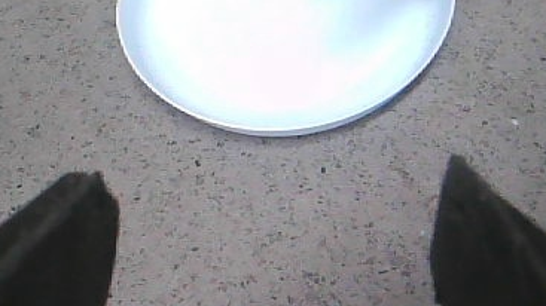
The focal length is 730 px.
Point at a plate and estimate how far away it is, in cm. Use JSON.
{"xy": [289, 3], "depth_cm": 41.3}
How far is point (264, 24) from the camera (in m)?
0.404
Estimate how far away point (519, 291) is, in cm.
8.9
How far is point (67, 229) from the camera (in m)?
0.098
